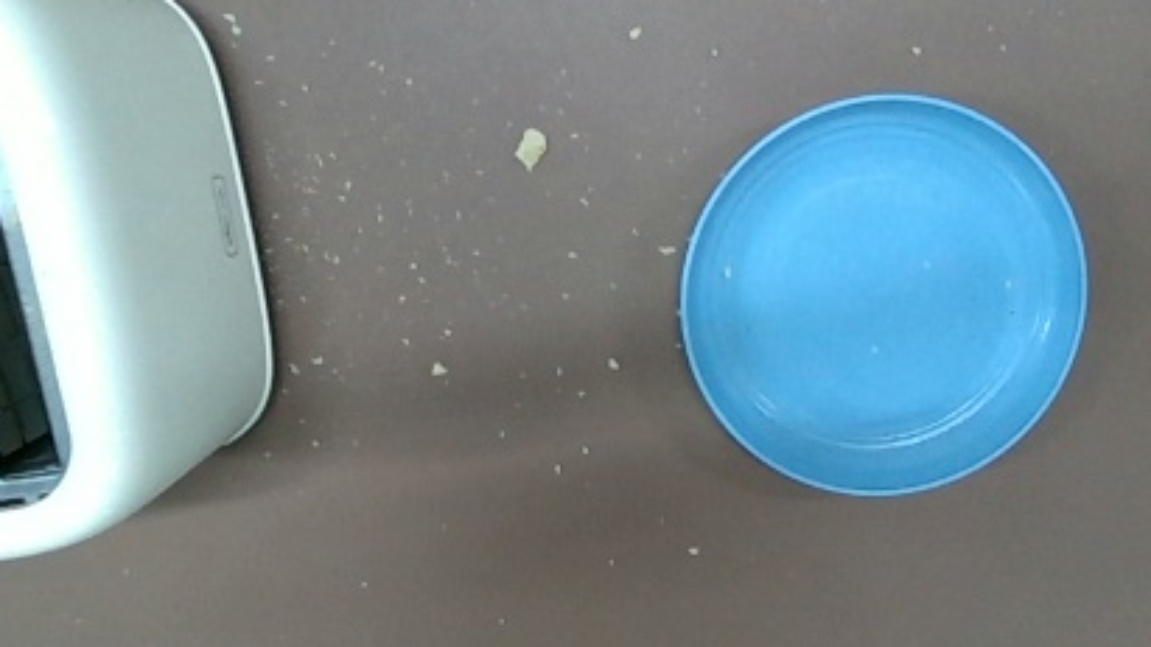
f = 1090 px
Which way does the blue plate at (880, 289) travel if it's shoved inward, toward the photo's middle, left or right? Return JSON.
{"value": "left"}

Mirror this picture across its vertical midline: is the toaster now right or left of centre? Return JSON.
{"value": "right"}

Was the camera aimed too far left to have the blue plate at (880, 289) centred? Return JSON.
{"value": "yes"}

